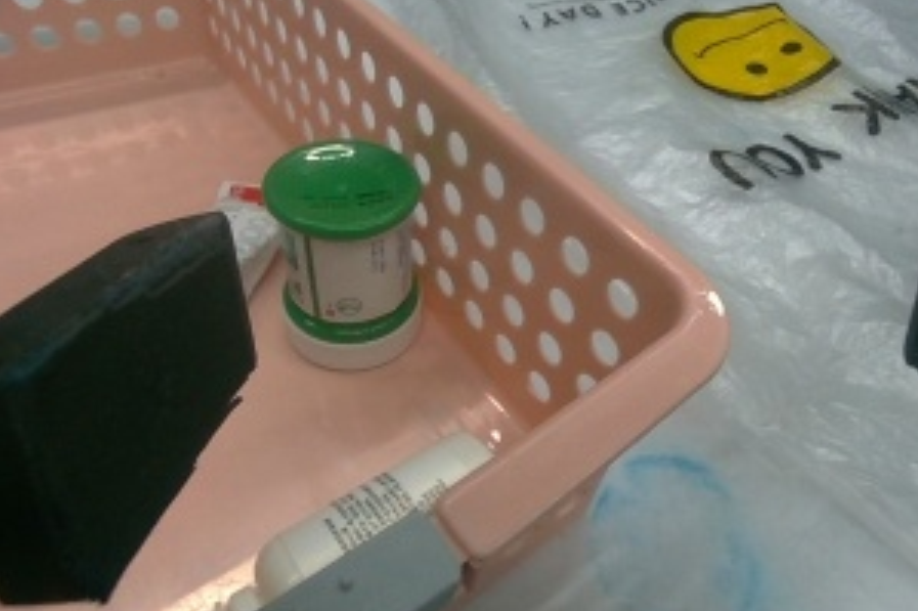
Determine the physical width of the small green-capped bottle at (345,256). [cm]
3.2 cm

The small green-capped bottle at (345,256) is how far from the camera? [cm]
16.8 cm

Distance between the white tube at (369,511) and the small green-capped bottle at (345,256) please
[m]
0.063 m

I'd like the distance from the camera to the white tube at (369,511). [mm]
137 mm

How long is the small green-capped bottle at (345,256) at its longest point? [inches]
2.6 in

